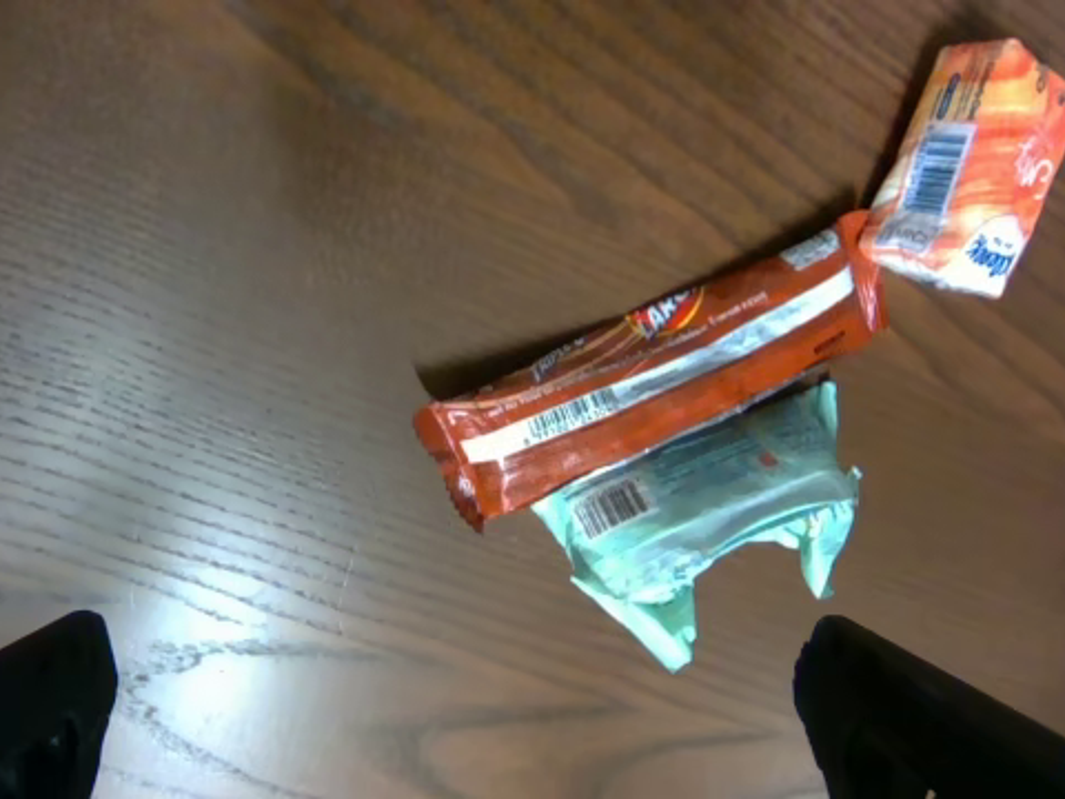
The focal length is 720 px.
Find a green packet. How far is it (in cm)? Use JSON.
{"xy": [700, 500], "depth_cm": 24.3}
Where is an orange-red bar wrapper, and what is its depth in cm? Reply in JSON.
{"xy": [657, 365], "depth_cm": 24.3}
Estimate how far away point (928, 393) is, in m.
0.298
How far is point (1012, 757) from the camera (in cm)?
6.1
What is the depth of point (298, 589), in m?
0.264
